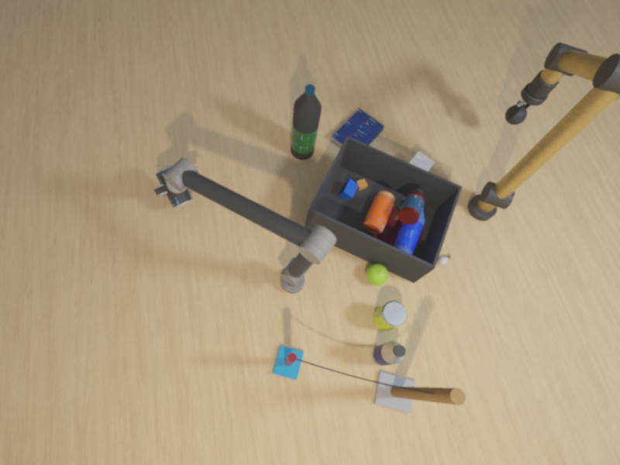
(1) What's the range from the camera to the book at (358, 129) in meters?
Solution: 1.39 m
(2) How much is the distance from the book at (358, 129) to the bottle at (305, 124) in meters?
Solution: 0.30 m
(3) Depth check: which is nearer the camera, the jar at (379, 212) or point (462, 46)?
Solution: the jar at (379, 212)
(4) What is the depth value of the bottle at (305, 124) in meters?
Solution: 1.16 m
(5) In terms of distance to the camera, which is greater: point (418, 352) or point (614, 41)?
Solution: point (614, 41)
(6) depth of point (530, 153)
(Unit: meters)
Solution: 1.05 m
